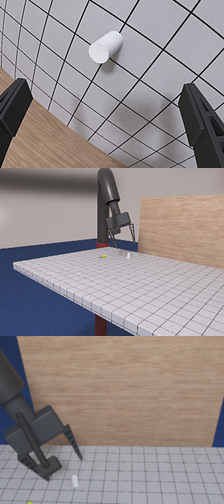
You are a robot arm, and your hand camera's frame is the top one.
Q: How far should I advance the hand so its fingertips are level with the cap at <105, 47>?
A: About 3.6 cm.
